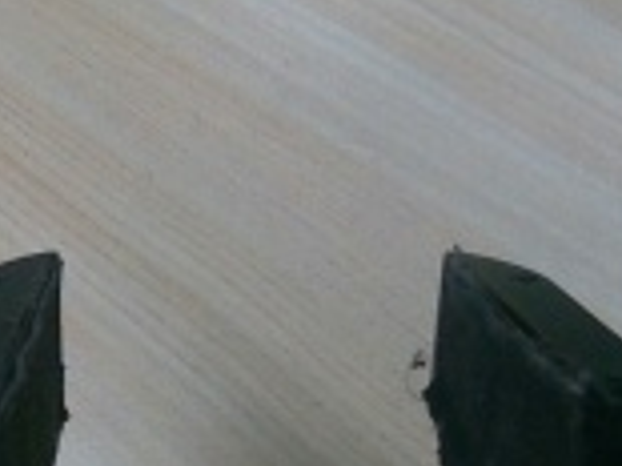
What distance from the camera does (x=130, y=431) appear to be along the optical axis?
0.488ft

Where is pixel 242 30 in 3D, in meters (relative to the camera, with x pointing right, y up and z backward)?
(-0.014, 0.041, -0.179)

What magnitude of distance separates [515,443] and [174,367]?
0.083m

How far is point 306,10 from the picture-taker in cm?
17.9

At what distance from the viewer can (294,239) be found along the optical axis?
0.524 feet

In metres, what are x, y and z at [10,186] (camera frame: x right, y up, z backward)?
(-0.061, 0.009, -0.171)

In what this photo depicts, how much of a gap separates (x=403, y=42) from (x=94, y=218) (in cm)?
6.9

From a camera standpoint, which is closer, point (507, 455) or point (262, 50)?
point (507, 455)

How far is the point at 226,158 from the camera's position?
0.168m

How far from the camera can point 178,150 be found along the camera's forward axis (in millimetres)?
169

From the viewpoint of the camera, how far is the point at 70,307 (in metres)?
0.159

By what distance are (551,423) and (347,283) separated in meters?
0.082

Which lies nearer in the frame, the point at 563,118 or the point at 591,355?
the point at 591,355

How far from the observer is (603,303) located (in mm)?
150

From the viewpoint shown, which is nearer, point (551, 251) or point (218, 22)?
point (551, 251)

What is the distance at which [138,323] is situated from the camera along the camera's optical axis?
157mm

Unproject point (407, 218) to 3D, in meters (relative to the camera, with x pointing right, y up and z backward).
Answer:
(0.016, 0.002, -0.159)

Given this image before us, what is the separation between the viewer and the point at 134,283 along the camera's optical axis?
16.0 centimetres

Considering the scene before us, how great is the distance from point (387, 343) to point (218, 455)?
0.034 metres

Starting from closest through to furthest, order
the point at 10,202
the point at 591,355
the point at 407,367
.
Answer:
1. the point at 591,355
2. the point at 407,367
3. the point at 10,202

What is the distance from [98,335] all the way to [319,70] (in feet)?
0.218

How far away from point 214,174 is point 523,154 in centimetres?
5.6

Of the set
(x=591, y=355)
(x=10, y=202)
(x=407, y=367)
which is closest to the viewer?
(x=591, y=355)
